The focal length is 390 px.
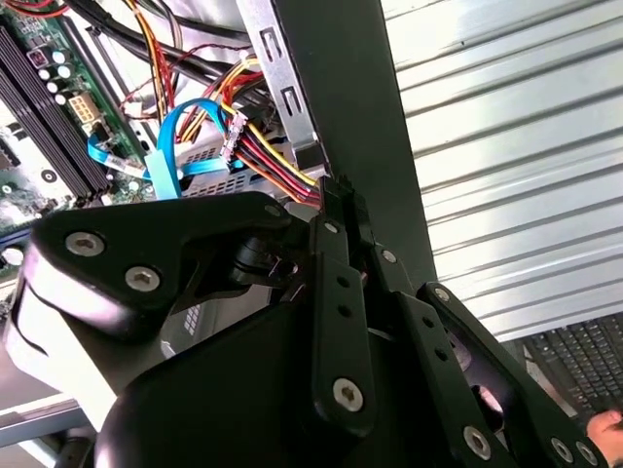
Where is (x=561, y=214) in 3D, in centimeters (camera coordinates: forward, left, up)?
(40.2, -26.5, 1.9)

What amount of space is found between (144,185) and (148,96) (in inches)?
3.02

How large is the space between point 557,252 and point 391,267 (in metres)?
0.399

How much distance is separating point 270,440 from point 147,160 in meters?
0.118

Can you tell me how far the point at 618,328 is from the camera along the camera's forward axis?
1.868 ft

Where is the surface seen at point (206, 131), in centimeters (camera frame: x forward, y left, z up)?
(32.0, 8.6, 8.4)

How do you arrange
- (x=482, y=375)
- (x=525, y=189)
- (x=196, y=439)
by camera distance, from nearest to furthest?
(x=196, y=439) < (x=482, y=375) < (x=525, y=189)

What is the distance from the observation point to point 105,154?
269 mm

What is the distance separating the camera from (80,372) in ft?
0.224

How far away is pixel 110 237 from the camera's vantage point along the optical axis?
7.6 centimetres

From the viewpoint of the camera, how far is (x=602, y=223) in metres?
0.411

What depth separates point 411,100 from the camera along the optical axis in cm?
33.0

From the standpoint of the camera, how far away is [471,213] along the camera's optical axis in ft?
1.307

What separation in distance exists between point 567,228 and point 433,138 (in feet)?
0.638

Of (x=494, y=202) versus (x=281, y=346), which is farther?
(x=494, y=202)

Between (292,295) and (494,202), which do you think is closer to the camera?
(292,295)

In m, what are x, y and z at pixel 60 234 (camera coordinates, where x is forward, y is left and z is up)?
(0.071, 0.046, 0.000)

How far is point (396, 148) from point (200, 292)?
10.3 cm

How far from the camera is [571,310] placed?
47.9cm

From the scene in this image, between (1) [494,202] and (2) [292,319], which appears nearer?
(2) [292,319]

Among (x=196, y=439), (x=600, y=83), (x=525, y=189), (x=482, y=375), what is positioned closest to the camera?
(x=196, y=439)

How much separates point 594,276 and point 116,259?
533 millimetres

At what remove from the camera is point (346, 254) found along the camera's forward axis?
11.0 centimetres
